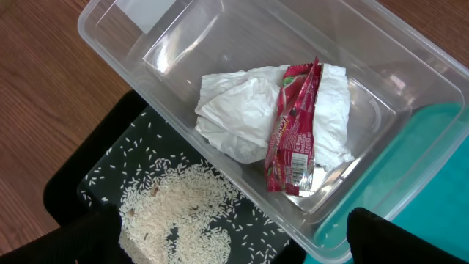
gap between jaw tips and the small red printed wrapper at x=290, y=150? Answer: 6.1 inches
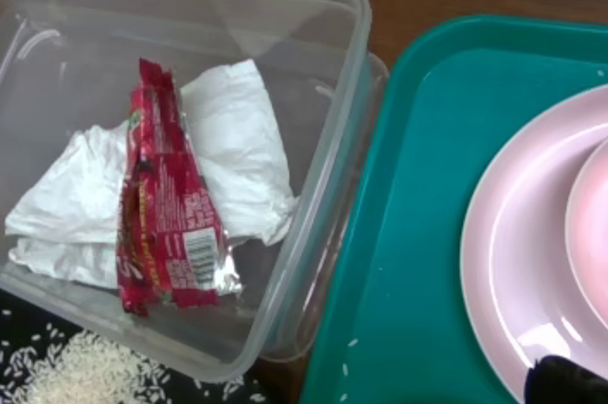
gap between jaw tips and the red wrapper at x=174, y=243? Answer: 8.1 inches
